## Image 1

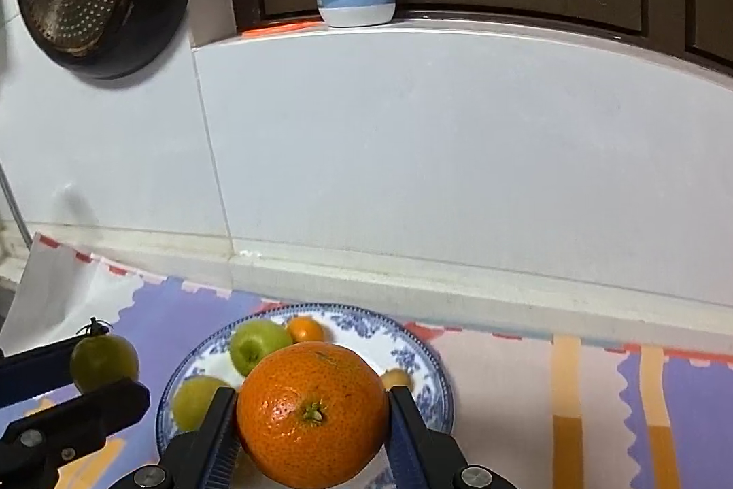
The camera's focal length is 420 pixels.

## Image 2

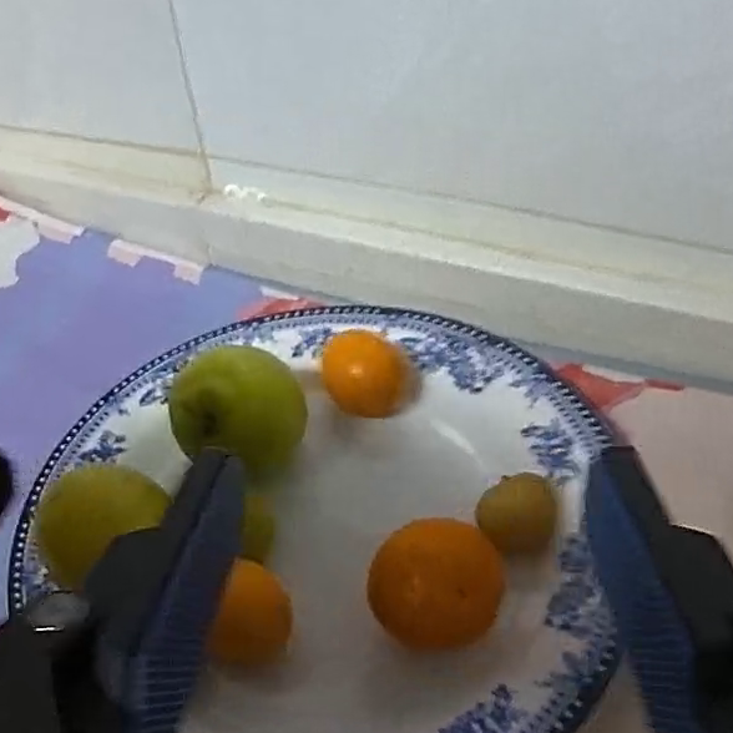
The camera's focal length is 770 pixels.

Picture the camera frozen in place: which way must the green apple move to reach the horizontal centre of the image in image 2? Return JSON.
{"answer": "right"}
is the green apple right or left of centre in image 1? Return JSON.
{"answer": "left"}
